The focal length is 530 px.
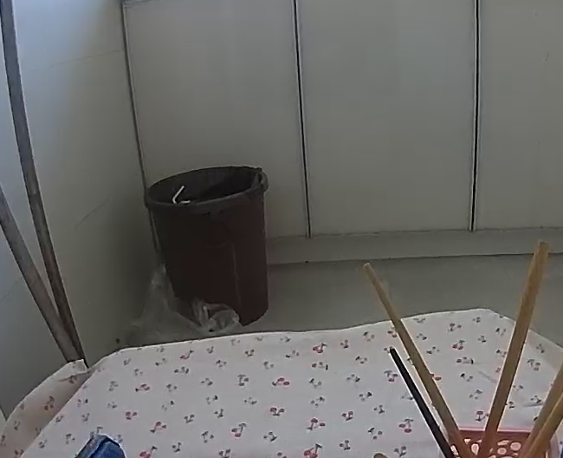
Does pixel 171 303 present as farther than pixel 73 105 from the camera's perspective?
Yes

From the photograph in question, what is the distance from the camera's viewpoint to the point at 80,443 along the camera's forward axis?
46.7cm

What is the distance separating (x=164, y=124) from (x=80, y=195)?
33.9cm

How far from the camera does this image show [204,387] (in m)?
0.524

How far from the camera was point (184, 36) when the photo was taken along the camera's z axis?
114.5cm

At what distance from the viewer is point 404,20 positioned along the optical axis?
1.085 m

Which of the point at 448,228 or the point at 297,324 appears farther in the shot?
the point at 448,228

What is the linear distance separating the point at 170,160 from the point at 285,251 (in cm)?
36.0

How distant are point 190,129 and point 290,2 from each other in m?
0.367

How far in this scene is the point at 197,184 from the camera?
1191mm

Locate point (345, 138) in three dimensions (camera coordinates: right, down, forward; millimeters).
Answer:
(141, -207, 1200)

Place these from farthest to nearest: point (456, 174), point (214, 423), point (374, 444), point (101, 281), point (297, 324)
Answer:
point (456, 174) → point (297, 324) → point (101, 281) → point (214, 423) → point (374, 444)

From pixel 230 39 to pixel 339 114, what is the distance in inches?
11.77

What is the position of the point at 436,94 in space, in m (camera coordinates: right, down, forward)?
(0.340, -0.309, 1.141)

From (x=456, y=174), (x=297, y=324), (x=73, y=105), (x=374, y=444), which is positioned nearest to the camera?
(x=374, y=444)

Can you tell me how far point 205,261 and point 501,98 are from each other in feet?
2.439

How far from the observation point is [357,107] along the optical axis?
1.170 m

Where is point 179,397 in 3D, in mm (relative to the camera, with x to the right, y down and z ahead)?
(-105, 167, 515)

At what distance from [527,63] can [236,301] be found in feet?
2.737

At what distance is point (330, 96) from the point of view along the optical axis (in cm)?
116.8

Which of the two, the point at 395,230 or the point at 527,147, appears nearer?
the point at 527,147

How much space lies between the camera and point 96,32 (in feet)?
3.346

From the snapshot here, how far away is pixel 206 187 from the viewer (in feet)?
3.932
